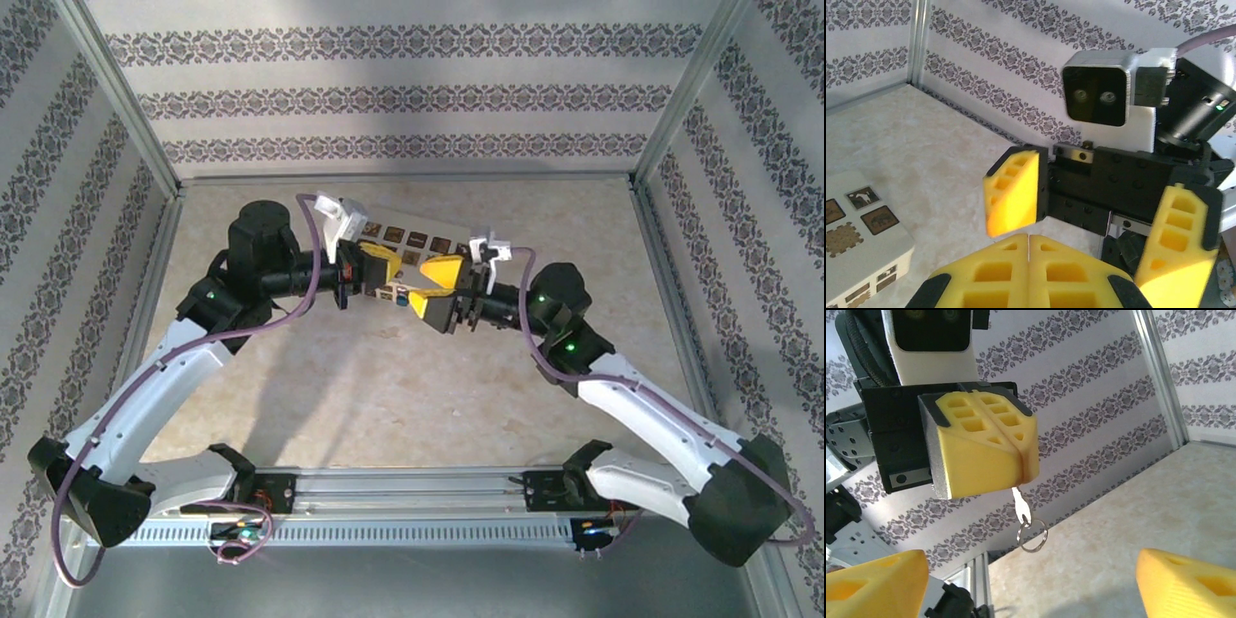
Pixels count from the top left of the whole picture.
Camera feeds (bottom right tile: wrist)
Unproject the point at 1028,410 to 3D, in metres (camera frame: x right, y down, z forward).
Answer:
(-0.001, -0.030, 0.136)

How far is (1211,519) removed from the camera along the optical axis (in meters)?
0.492

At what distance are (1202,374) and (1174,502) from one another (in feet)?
1.158

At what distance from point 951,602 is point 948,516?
0.339 m

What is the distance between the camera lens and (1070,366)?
71.5cm

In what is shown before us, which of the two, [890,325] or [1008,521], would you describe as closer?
[890,325]

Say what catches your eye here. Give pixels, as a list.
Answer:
- key (1019,503)

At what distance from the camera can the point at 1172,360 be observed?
72.1cm

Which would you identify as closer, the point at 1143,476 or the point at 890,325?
the point at 890,325

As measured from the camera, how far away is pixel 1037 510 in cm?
79.4

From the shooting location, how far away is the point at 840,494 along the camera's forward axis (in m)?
0.411

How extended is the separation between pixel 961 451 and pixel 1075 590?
483mm

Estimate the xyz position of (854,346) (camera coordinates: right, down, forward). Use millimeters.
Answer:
(-136, -92, 193)

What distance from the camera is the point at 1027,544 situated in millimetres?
720

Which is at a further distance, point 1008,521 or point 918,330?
point 1008,521

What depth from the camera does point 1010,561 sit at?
68.5cm

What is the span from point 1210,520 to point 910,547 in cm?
75.7

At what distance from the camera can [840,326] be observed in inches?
7.88
